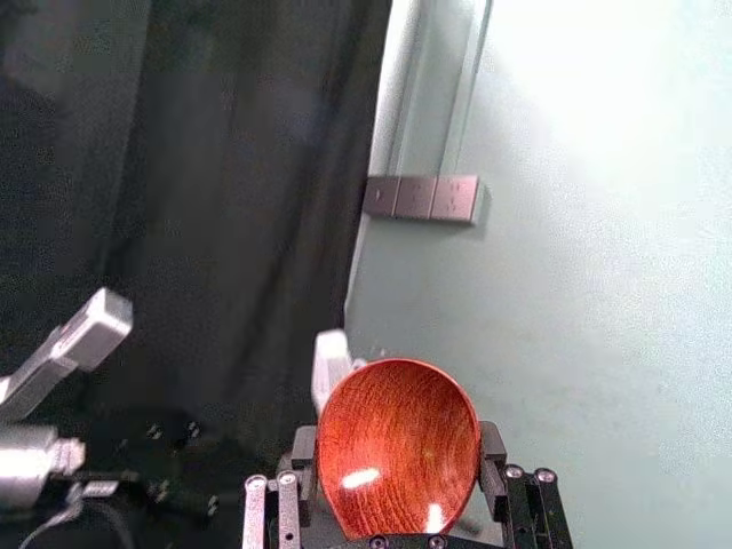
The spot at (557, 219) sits 0.794 m from the camera.
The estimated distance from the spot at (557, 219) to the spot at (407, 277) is 0.312 m.
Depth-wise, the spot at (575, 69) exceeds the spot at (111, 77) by 0.139 m.
